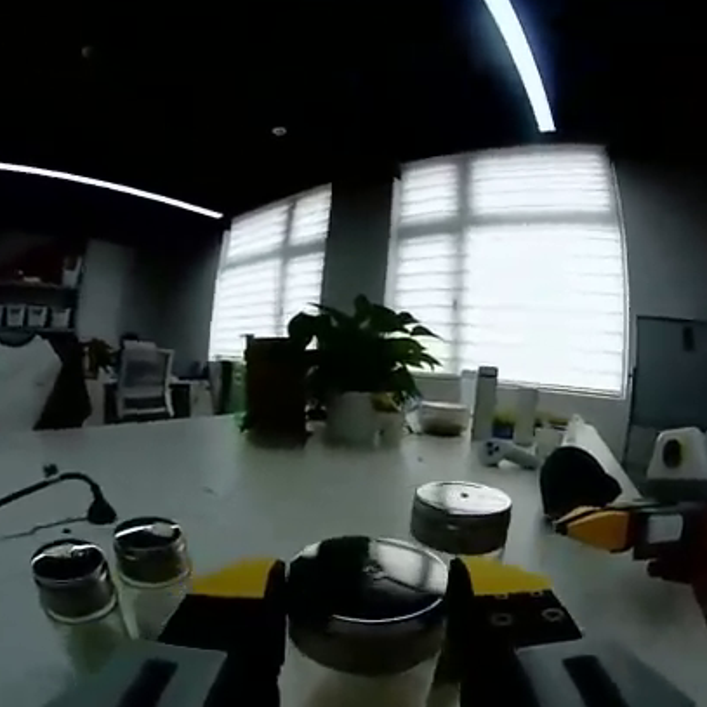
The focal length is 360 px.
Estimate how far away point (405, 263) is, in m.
2.689
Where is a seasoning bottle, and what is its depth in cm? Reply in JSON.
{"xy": [153, 560], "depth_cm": 15.6}
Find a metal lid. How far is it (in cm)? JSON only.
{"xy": [461, 518], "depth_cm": 16.8}
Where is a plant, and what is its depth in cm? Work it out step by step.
Location: (365, 351)
Opposite edges: (306, 352), (425, 349)
Size in the image = √((425 - 306)² + (352 - 349)²) = 119 px
Physical size ≈ 29.5 cm
Distance = focal length · physical size / size in the image = 360 · 29.5 / 119 = 89.2 cm
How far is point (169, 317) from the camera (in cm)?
456.1
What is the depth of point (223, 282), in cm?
398.9
